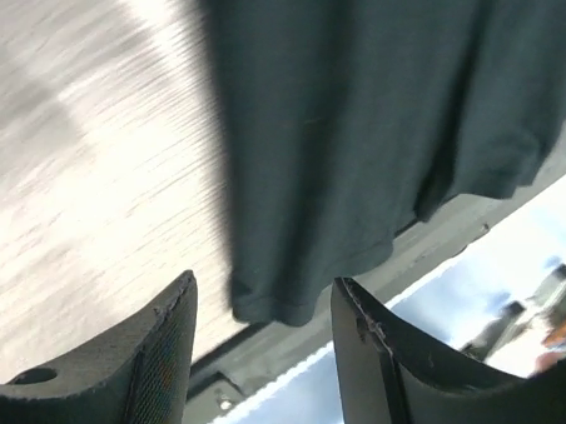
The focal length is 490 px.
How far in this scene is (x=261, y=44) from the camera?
0.171 m

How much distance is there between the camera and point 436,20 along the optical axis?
0.215 m

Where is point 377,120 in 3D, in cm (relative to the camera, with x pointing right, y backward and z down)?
(4.5, -23.4, -4.3)

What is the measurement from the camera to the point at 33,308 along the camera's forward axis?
0.211 m

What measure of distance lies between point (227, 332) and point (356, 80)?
0.201 meters

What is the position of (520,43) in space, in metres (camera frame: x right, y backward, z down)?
(0.124, -0.257, -0.088)

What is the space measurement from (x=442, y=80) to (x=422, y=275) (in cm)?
25.8

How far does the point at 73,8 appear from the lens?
13.7 cm

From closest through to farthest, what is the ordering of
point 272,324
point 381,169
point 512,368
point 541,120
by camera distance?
point 381,169, point 541,120, point 272,324, point 512,368

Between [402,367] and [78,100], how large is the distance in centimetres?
13.0

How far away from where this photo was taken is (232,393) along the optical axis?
399 millimetres

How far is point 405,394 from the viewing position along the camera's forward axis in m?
0.069

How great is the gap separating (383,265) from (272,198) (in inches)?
7.72

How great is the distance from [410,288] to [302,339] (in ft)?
0.418

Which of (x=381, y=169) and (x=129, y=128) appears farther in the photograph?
(x=381, y=169)

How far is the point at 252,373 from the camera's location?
0.400 metres

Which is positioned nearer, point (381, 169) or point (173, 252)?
point (173, 252)

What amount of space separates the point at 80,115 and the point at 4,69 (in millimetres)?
28

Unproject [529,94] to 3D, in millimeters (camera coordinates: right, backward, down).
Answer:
(149, -298, -71)

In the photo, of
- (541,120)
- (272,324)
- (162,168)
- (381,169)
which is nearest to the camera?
(162,168)

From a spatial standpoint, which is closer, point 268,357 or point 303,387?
point 268,357

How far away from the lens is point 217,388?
14.83 inches

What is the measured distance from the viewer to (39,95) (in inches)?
5.83
